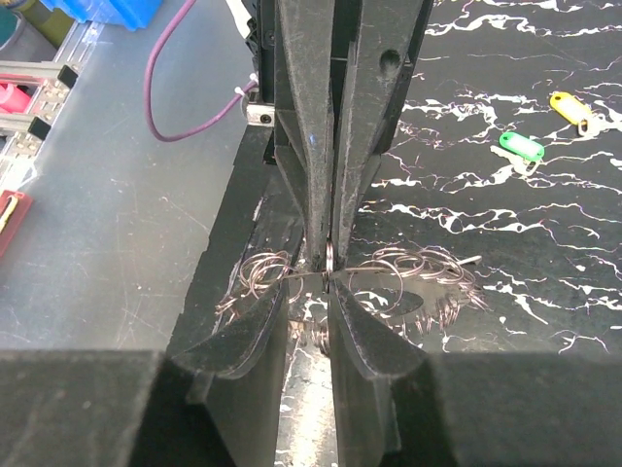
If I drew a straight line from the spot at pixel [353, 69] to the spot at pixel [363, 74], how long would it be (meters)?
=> 0.007 m.
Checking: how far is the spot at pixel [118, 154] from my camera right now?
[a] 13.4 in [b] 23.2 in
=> [b] 23.2 in
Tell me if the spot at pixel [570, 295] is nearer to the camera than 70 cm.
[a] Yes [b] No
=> [a] Yes
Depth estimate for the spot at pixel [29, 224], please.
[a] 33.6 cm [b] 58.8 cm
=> [b] 58.8 cm
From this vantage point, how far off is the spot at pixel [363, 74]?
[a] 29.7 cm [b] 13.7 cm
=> [b] 13.7 cm
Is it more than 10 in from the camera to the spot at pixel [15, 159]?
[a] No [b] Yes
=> [b] Yes
